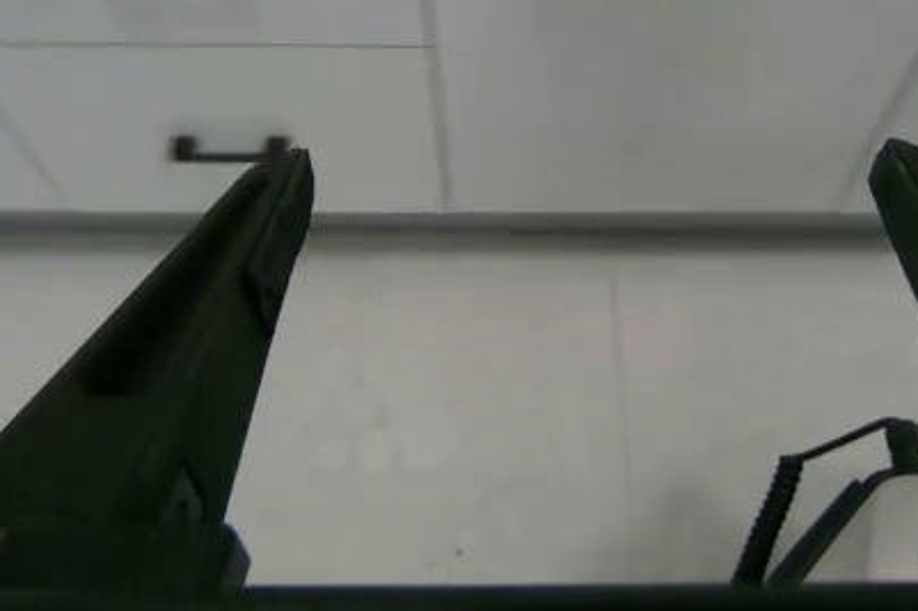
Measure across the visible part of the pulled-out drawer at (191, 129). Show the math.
Physical size ~ 36.2 cm
Endpoints: (19, 129), (431, 129)
Size in pixels = 431 - 19 = 412 px
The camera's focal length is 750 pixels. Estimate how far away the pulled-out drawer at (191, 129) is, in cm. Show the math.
Distance from the camera = focal length * physical size / size in pixels = 750 * 36.2 / 412 = 65.9 cm
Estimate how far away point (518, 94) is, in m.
0.62
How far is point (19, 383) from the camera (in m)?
0.74
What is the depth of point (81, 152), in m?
0.67
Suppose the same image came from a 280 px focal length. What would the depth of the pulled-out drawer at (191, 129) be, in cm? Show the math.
Distance from the camera = focal length * physical size / size in pixels = 280 * 36.2 / 412 = 24.6 cm
